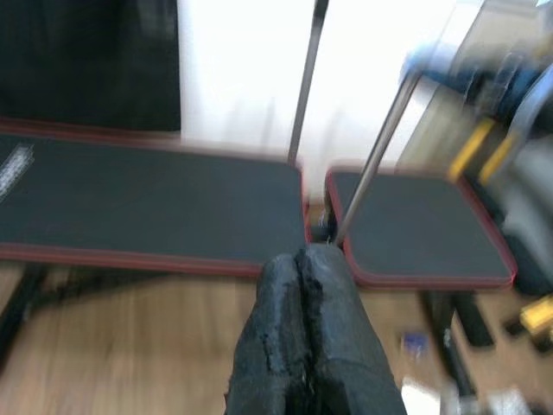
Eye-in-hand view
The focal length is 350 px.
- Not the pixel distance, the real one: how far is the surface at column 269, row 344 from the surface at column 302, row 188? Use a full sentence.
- The 3D distance between the surface at column 269, row 344 and the surface at column 302, row 188 comes to 60.2 centimetres.
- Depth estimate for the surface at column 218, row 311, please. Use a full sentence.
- Measured from the camera, the surface at column 218, row 311 is 92.1 centimetres away.
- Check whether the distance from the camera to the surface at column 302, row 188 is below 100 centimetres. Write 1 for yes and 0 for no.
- 1
